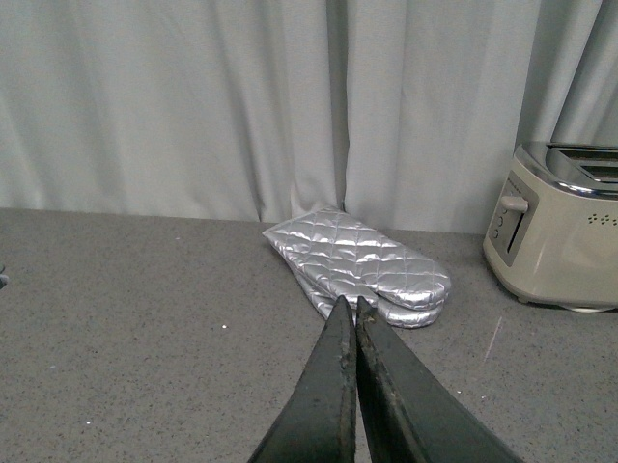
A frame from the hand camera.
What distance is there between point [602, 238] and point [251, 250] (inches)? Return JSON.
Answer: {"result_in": 18.6}
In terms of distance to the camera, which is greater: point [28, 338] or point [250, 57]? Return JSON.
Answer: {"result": "point [250, 57]"}
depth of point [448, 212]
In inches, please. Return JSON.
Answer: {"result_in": 26.3}
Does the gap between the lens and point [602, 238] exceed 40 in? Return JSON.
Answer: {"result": false}
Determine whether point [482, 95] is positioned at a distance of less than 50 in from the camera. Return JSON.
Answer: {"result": true}
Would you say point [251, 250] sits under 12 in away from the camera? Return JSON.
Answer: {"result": false}
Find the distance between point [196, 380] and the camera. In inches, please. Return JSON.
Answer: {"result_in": 16.2}
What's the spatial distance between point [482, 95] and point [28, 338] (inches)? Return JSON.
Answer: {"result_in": 26.6}
